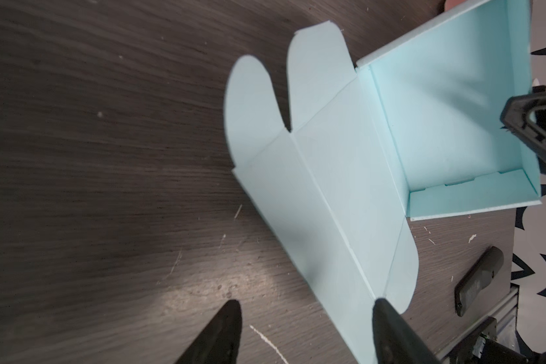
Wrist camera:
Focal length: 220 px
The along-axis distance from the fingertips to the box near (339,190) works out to 2.9 inches.
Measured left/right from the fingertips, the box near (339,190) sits 1.0 inches to the right.
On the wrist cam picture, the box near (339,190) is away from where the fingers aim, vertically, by 0.7 inches up.
